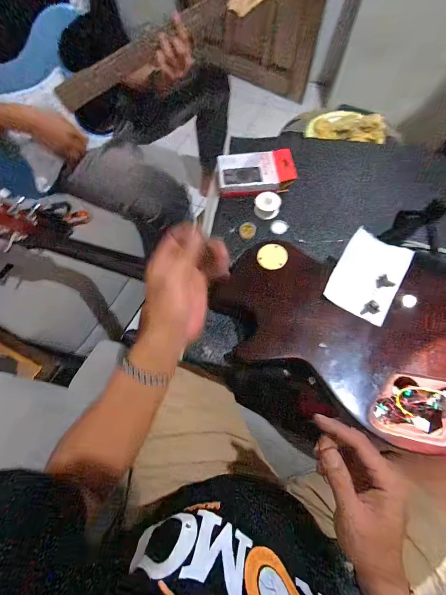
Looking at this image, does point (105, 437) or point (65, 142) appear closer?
point (105, 437)

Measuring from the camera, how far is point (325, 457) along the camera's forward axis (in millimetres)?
267

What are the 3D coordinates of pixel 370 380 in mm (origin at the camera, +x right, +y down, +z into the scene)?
(226, 128, 412)

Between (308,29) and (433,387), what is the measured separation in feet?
6.212

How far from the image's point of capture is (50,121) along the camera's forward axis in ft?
2.348

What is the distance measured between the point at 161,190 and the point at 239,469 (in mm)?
693

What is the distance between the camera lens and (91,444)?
1.024ft

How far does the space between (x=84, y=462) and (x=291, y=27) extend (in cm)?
208.4

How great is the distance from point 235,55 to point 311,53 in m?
0.435

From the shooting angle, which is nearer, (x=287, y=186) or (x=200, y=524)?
(x=200, y=524)

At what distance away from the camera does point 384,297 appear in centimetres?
43.9

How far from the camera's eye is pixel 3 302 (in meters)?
0.678

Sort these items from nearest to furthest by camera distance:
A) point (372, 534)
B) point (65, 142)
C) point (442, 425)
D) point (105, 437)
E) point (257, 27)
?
point (372, 534)
point (105, 437)
point (442, 425)
point (65, 142)
point (257, 27)

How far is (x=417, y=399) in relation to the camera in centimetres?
38.7

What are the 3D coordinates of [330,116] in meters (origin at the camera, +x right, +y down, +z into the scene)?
(0.362, -0.609, 0.903)

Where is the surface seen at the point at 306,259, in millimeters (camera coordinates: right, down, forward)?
(168, -76, 544)

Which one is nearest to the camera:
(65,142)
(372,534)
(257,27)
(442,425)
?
(372,534)

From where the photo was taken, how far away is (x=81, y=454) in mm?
304

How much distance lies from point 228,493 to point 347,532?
23.7 centimetres

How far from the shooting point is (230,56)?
1.592 meters

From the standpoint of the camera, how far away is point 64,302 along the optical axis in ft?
2.404

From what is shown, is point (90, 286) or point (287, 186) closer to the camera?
point (287, 186)

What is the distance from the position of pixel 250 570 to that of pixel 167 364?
0.207 m
